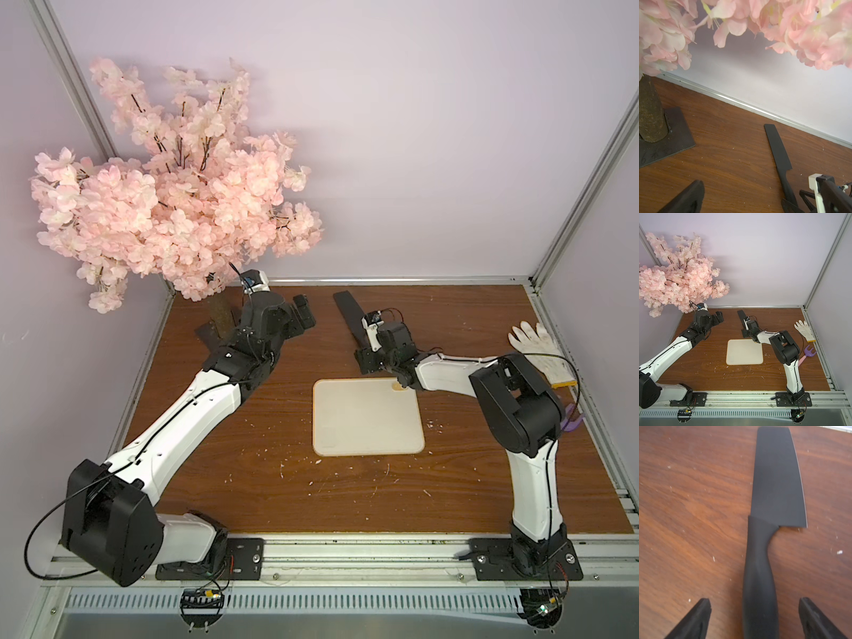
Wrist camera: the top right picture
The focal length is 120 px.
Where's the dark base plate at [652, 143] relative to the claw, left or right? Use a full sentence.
For alignment with the dark base plate at [652, 143], the direction of travel is left.

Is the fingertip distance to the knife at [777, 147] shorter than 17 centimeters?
no

